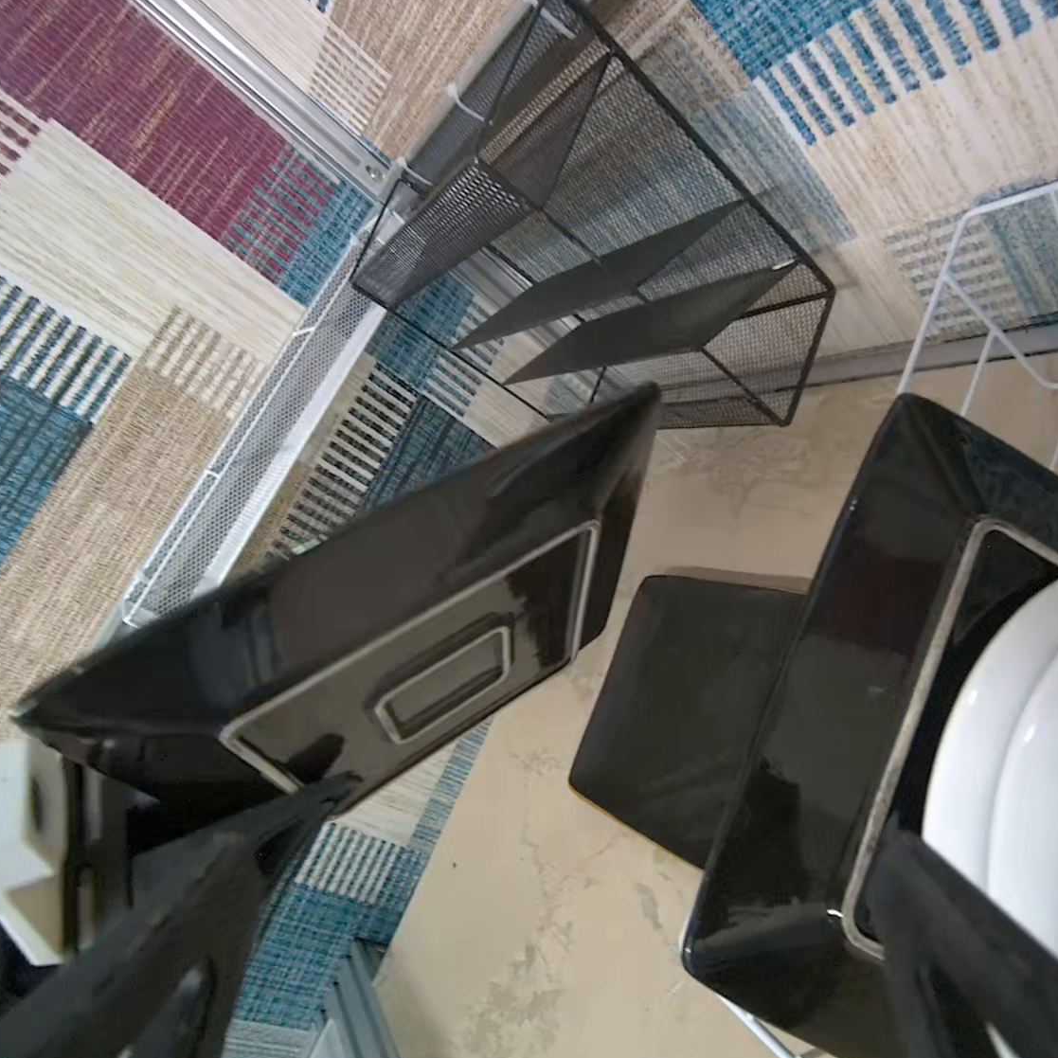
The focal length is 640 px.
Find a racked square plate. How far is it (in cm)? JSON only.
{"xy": [848, 688], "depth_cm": 21.9}
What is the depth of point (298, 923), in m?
0.73
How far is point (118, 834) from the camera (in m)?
0.24
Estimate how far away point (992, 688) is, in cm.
20.6
